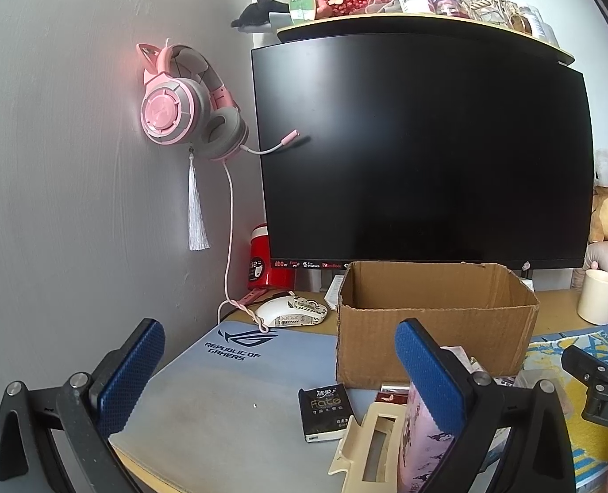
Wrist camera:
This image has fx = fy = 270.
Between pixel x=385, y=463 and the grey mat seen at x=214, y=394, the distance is 19.6 cm.
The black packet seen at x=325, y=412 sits 21.9 cm from the camera.
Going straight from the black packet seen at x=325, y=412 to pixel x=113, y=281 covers 28.4 cm.
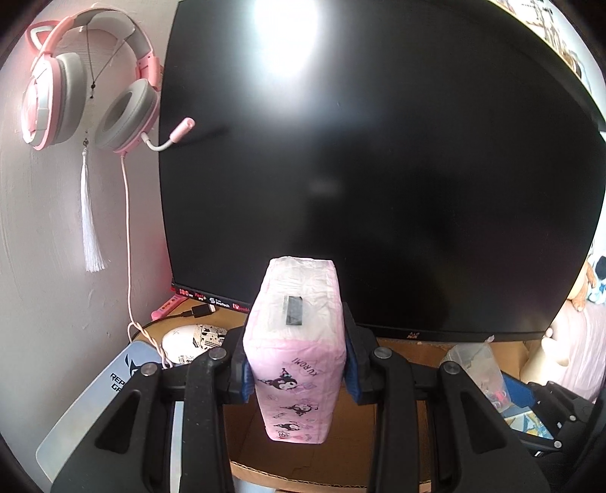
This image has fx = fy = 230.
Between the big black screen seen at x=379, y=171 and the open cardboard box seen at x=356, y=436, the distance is 27.9 cm.
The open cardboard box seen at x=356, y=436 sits 19.8 cm from the camera.
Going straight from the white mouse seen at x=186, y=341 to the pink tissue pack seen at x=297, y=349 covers 26.2 cm.
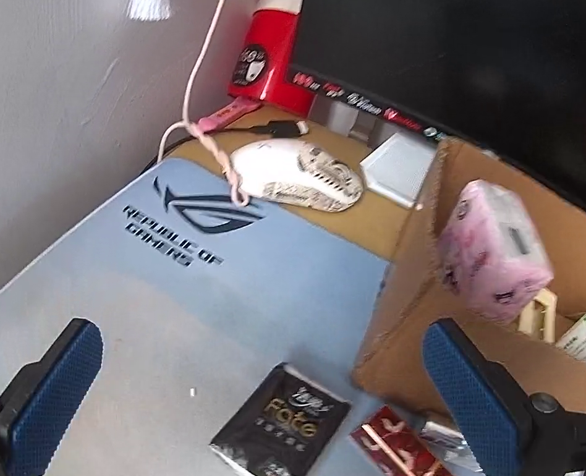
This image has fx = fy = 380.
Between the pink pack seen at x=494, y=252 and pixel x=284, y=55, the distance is 31.7 cm.
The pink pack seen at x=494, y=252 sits 16.5 cm from the camera.
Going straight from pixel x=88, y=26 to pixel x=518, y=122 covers 32.1 cm.
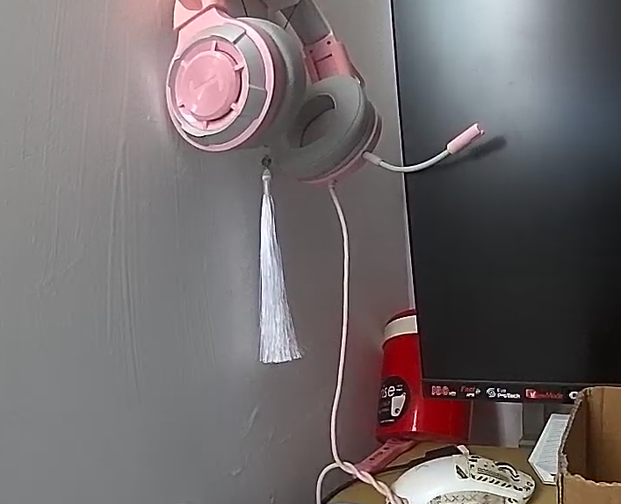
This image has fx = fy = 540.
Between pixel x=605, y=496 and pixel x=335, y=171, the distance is 32.0 cm.
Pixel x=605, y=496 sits 19.7 cm from the camera.
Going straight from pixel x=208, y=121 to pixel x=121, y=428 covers 20.5 cm.
